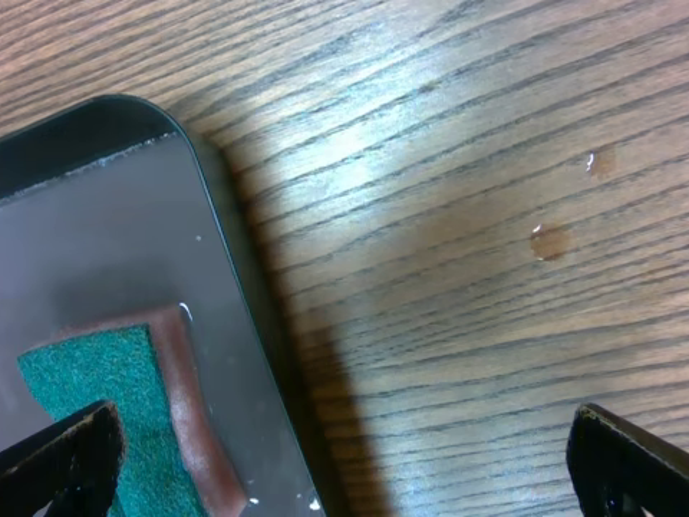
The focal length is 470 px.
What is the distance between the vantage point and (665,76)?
5.92 inches

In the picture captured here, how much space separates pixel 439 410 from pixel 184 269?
0.114m

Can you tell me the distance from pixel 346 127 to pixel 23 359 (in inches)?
5.62

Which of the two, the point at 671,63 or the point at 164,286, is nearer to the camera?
the point at 671,63

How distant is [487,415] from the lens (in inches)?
7.07

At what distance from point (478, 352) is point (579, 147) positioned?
8.1cm

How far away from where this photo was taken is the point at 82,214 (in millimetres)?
182

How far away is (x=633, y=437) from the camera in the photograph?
0.250 ft

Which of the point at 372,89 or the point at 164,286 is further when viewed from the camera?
the point at 164,286

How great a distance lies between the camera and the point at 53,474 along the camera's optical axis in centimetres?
7.4

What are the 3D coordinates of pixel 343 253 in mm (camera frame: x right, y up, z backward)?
(0, 2, -175)

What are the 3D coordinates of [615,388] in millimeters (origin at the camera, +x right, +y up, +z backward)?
(100, -48, -171)

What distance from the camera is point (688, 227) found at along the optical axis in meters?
0.158

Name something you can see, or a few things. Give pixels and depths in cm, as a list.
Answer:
- black tray (62, 231): 18.4 cm
- green sponge (105, 388): 16.2 cm

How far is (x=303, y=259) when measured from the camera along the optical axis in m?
0.177

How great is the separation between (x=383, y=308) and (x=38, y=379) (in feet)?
0.418

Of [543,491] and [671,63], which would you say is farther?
[543,491]

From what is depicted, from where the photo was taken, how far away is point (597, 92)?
15.4cm
